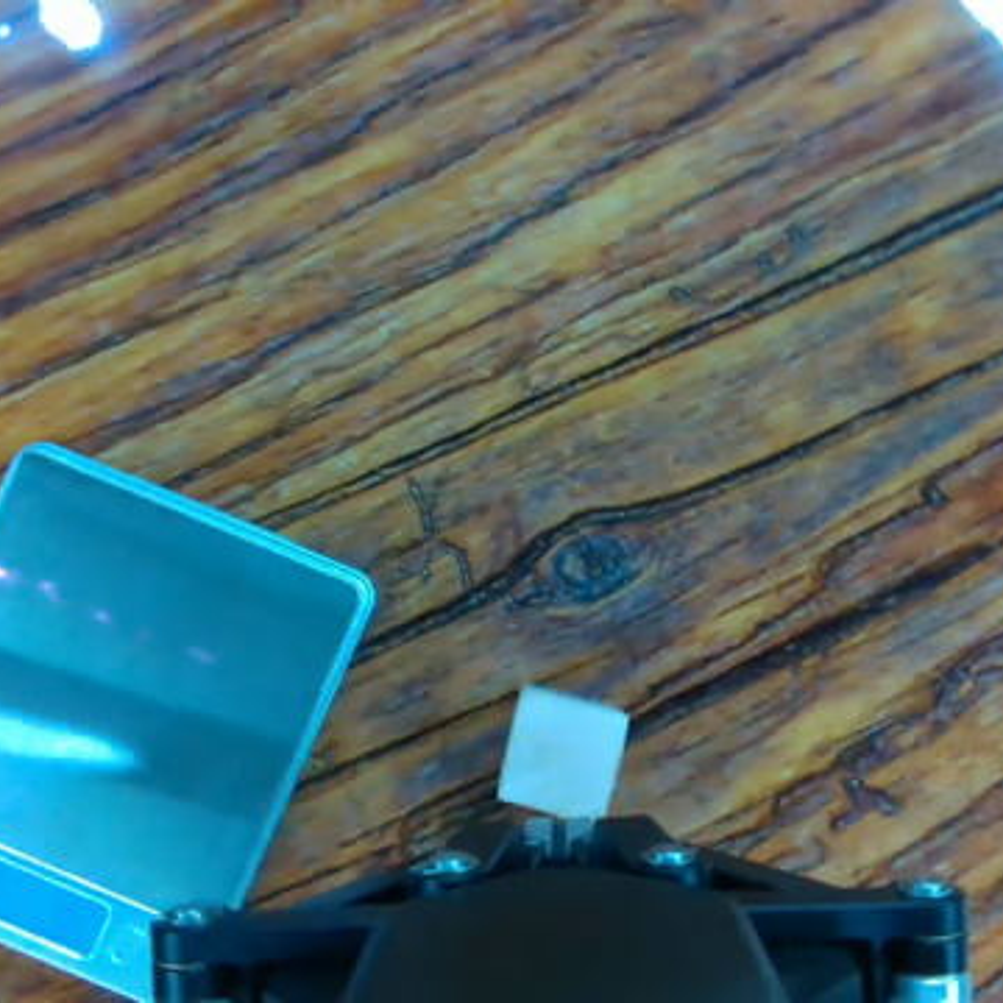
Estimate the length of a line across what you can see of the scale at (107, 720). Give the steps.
True size ~ 12.1 cm
Edges: (9, 944), (201, 506)
Size in pixels = sqrt((201 - 9)**2 + (944 - 506)**2) = 478 px
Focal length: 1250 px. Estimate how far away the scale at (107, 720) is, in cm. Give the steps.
Depth = focal length * true size / size in pixels = 1250 * 12.1 / 478 = 31.6 cm
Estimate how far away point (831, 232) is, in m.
0.341
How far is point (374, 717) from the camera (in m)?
0.338
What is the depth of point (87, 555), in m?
0.322
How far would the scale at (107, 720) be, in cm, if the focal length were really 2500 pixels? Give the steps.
Depth = focal length * true size / size in pixels = 2500 * 12.1 / 478 = 63.3 cm
